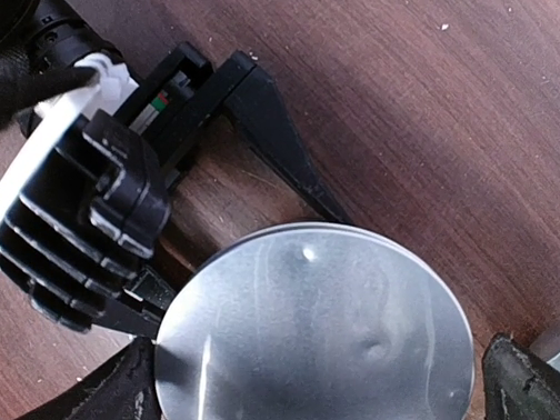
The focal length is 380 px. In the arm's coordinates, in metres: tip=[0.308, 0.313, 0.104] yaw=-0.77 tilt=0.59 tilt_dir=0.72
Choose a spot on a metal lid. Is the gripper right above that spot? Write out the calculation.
Metal lid: pixel (315, 326)
Where the gripper would land: (322, 363)
Error right in the picture: about -0.003 m
Error up in the picture: about 0.013 m
Picture right, in the arm's axes = (cos(yaw), sin(yaw)) = (cos(-0.77), sin(-0.77)) = (0.718, -0.696)
Picture up, in the arm's axes = (-sin(yaw), cos(yaw)) = (0.696, 0.718)
Move = error right * picture right + error up * picture up = -0.003 * (0.718, -0.696) + 0.013 * (0.696, 0.718) = (0.007, 0.011) m
New position = tip + move = (0.308, 0.313) + (0.007, 0.011) = (0.315, 0.324) m
Length of the move = sqrt(0.007^2 + 0.011^2) = 0.013 m
Lined up (within 0.02 m)? 0.013 < 0.02, so yes
